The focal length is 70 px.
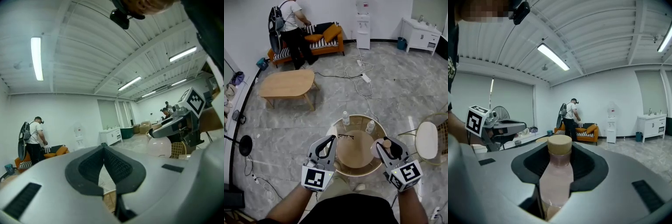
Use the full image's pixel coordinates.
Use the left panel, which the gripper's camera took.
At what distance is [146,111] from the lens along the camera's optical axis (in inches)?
228.40

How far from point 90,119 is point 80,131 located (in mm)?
842

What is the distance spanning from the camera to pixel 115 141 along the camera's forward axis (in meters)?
3.076

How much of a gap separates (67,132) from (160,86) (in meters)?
6.112

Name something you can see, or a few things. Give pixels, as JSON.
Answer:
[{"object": "container", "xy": [158, 147]}]

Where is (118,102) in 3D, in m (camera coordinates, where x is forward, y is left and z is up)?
(4.676, -0.453, 0.663)

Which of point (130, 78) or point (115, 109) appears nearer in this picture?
point (130, 78)

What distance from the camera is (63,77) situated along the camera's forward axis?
5.759ft

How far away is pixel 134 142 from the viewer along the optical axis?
2.878 meters

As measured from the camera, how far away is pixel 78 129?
86.00 inches

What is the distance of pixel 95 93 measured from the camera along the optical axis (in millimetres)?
3158

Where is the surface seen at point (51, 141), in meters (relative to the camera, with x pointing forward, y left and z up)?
(1.661, 2.115, -1.085)

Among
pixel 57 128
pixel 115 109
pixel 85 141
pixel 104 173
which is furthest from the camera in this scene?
pixel 115 109

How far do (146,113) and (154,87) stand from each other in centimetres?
228.0

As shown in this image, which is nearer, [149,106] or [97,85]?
[97,85]

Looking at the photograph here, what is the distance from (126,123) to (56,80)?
484.1 cm

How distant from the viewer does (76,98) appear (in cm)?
273.5

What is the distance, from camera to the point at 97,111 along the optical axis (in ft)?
10.997
